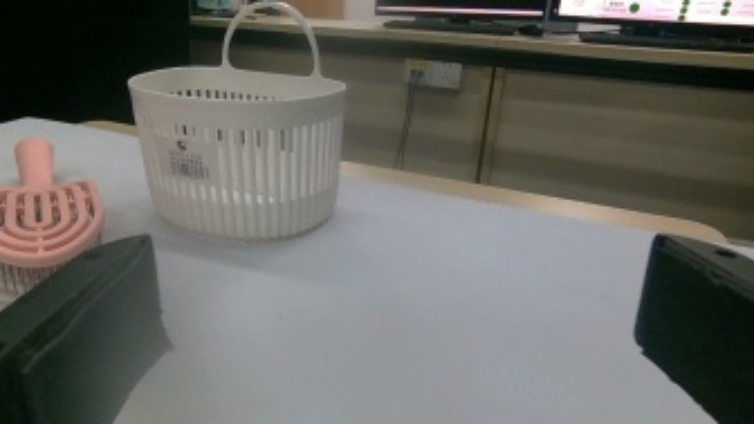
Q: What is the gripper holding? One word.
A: Nothing
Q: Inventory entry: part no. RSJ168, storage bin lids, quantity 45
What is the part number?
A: The part number is RSJ168.
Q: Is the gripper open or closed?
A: It is open.
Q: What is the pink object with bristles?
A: It is a hairbrush.
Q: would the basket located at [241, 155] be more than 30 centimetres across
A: No.
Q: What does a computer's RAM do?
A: It temporarily stores the data and programs the computer is currently using.
